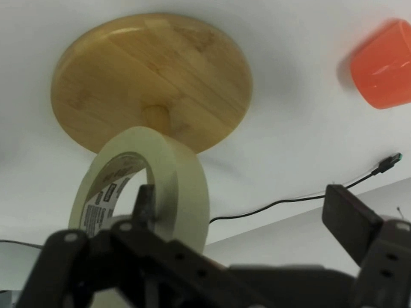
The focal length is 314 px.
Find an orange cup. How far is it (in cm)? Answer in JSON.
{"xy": [395, 68], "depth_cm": 22.2}
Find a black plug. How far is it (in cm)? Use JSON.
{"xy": [385, 164], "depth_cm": 42.9}
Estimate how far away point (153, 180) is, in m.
0.18
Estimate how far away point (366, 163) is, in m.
0.44
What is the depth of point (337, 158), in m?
0.41
